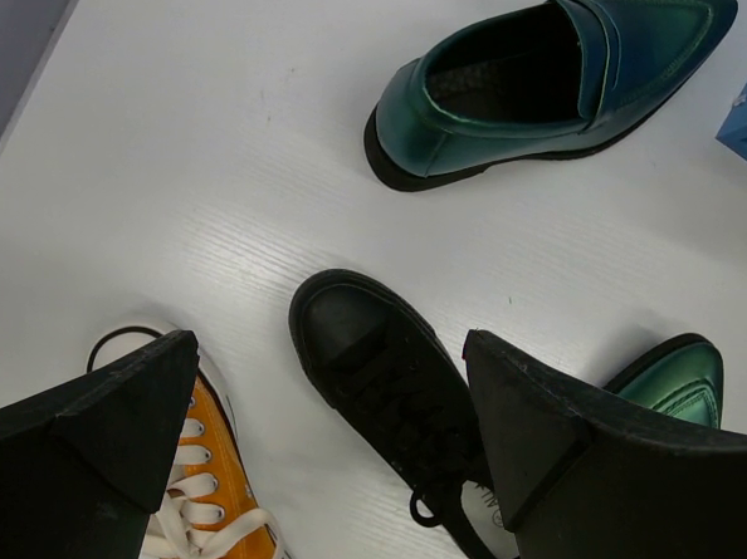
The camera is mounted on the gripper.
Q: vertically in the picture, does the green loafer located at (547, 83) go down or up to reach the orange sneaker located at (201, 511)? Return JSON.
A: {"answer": "down"}
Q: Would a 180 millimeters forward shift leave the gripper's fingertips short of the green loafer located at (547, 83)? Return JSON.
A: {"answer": true}
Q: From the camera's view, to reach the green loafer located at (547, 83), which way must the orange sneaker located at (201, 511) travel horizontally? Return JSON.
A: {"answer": "right"}
